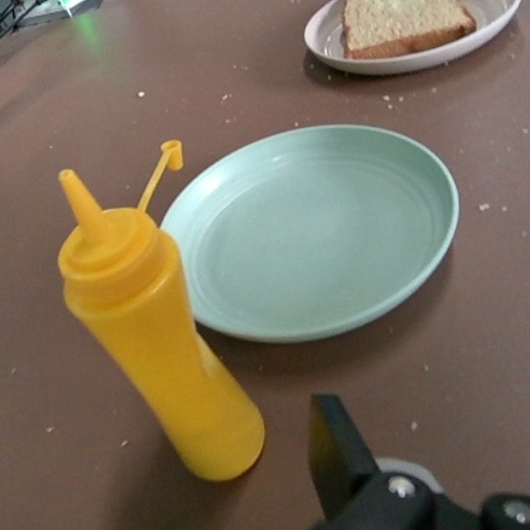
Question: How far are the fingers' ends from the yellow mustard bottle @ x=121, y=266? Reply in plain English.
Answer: The yellow mustard bottle @ x=121, y=266 sits 4.6 cm from the gripper's fingertips.

